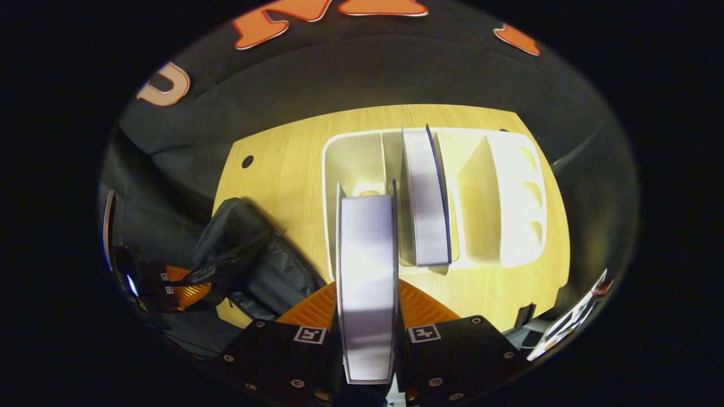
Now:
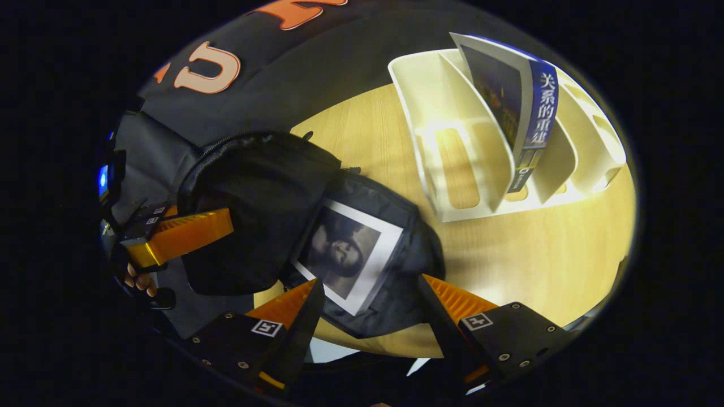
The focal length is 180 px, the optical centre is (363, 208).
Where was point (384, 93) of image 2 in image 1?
[327, 125]
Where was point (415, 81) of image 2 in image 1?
[346, 157]
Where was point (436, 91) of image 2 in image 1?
[365, 162]
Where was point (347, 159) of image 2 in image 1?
[282, 201]
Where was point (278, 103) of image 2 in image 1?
[223, 121]
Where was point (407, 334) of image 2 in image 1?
hidden
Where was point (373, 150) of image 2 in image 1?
[304, 197]
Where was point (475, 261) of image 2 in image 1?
hidden
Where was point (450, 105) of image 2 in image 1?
[376, 172]
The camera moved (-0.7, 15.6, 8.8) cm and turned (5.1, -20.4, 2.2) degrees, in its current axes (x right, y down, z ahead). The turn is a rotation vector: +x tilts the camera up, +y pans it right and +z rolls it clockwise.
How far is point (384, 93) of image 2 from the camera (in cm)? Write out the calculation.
Same point in image 1: (327, 125)
Lens distortion: too large to triangulate
Estimated depth ≈ 44.1 cm
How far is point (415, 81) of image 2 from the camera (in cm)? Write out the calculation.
Same point in image 1: (346, 157)
Lens distortion: too large to triangulate
Estimated depth ≈ 21.2 cm
